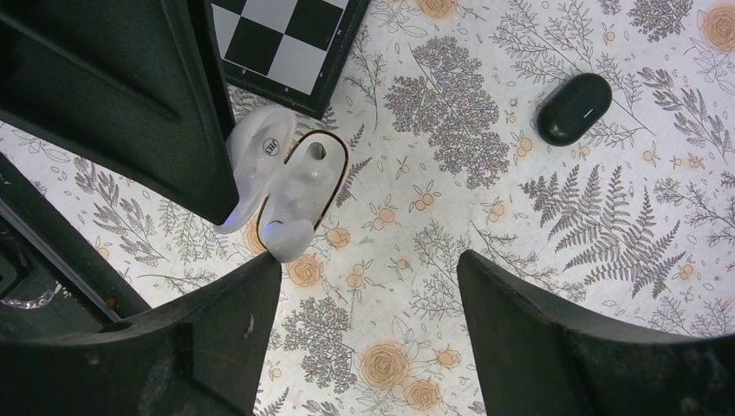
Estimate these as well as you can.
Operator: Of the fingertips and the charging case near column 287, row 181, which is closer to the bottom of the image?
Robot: the fingertips
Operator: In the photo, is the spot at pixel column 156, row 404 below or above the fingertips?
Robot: below
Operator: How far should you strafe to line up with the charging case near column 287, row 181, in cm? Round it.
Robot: 3 centimetres left
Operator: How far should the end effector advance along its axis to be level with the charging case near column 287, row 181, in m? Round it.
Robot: 0.02 metres
